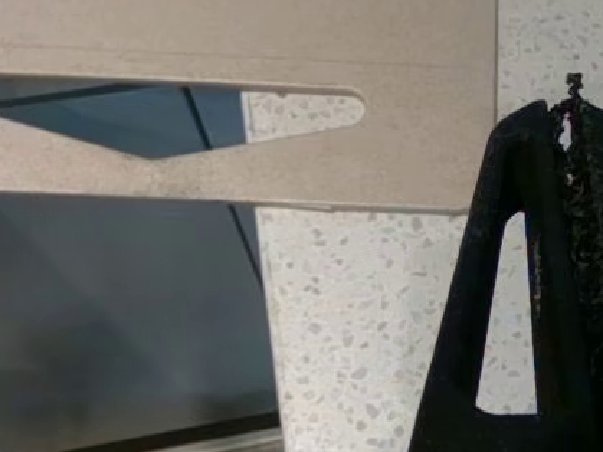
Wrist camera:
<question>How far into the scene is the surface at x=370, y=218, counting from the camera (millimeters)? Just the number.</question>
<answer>352</answer>
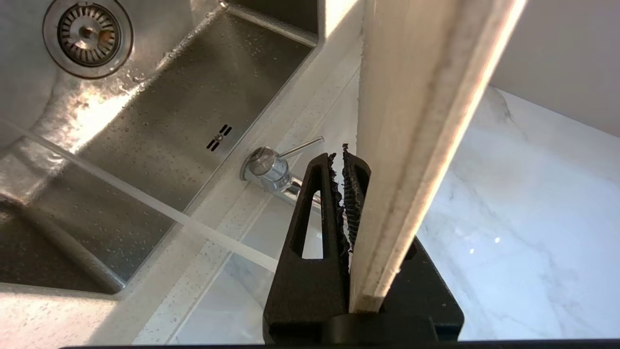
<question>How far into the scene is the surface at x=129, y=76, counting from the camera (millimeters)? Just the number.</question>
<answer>489</answer>
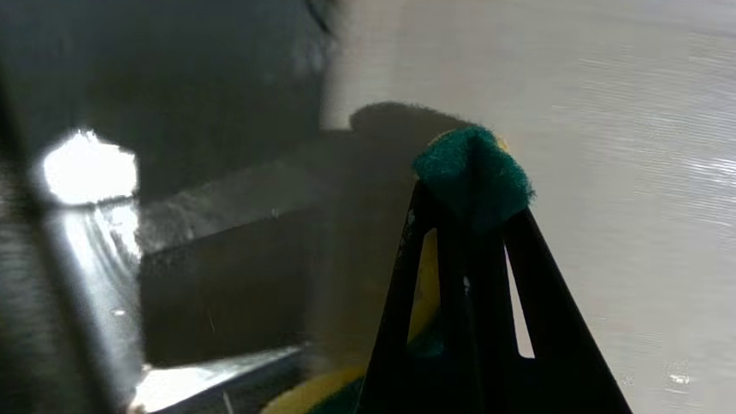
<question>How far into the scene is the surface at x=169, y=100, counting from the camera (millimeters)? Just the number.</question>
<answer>348</answer>
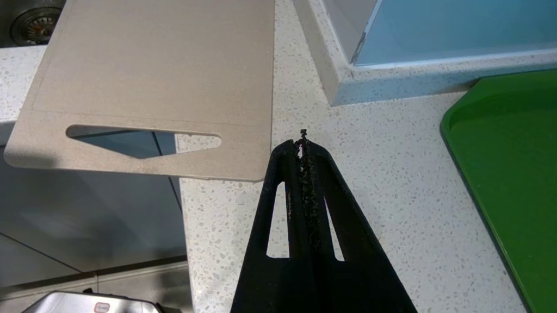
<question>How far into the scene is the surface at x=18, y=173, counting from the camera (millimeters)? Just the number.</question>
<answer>434</answer>
